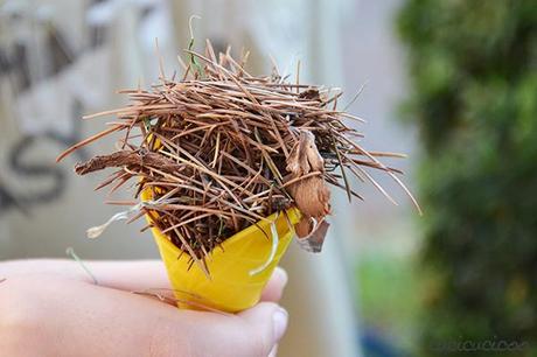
viewer distance to the dried pine needles bundle ... 0.405 m
